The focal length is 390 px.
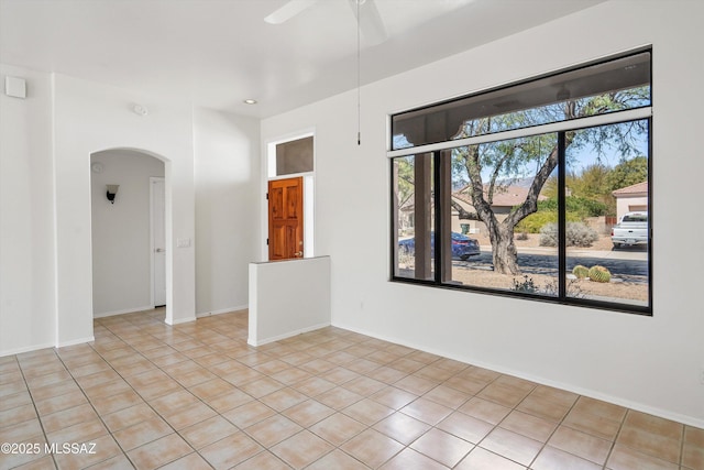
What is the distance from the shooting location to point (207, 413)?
2.85 m

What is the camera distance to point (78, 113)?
4.40 metres

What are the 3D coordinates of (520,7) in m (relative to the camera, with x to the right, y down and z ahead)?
(1.30, -1.75, 2.99)

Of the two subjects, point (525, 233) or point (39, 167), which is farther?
point (39, 167)

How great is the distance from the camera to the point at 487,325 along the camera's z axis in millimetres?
3662

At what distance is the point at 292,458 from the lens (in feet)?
7.61

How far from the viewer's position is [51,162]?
4285mm

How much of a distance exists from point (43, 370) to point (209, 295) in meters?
2.30

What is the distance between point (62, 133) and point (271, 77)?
237 centimetres

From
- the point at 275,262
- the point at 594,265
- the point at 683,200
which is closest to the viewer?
the point at 683,200

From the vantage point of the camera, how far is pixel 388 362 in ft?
12.7

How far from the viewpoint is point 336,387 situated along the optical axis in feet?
10.8

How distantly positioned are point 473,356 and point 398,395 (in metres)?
1.04

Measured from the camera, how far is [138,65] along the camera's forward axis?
13.3ft

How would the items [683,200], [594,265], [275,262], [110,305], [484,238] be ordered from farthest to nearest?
[110,305] → [275,262] → [484,238] → [594,265] → [683,200]

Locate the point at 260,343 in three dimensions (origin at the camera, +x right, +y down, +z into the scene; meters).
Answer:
(-1.04, 1.23, 4.40)

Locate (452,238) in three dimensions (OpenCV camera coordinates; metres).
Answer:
(1.05, 0.03, 4.07)

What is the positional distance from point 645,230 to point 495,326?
142 cm

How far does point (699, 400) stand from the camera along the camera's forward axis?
103 inches

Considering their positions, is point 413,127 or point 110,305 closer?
point 413,127

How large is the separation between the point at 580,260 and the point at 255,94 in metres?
4.11

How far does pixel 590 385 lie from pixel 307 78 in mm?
4046

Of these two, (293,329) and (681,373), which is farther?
(293,329)
